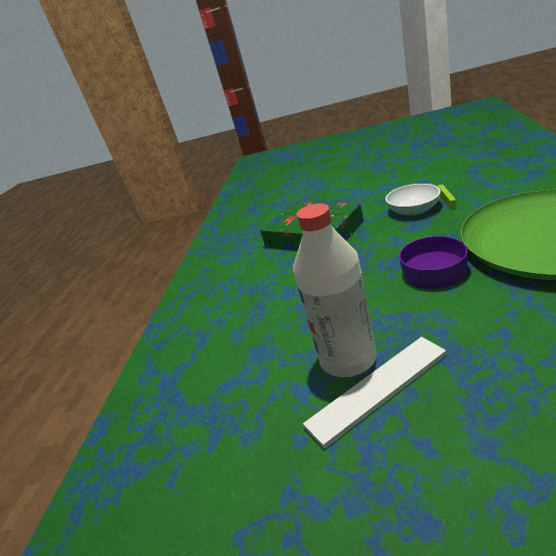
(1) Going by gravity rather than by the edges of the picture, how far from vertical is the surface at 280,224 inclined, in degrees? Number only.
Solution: 90
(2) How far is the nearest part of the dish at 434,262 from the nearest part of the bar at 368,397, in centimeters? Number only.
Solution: 10
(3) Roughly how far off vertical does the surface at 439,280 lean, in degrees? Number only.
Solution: 6
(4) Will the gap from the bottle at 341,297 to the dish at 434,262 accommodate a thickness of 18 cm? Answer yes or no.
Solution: no
